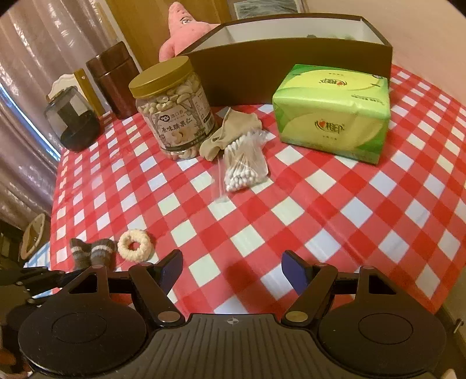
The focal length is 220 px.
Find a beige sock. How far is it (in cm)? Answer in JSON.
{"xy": [230, 131], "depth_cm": 29.3}
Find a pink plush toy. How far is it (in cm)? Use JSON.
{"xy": [183, 29], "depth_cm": 42.8}
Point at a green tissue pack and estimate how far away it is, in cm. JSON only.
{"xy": [332, 114], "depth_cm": 19.8}
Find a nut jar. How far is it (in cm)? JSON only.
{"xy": [175, 111], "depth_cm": 25.9}
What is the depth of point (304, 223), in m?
0.22
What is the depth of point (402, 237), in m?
0.17
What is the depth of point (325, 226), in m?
0.21
